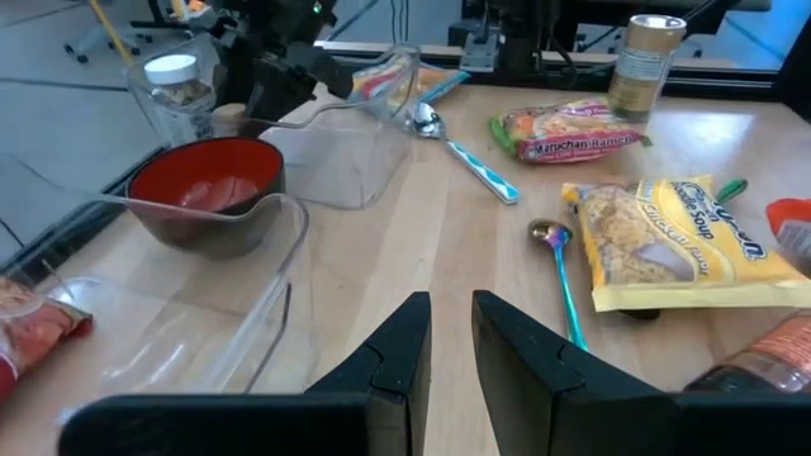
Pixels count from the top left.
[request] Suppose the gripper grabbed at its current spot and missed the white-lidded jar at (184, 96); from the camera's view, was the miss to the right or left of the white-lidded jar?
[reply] right
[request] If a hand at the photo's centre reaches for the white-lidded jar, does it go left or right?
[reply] left
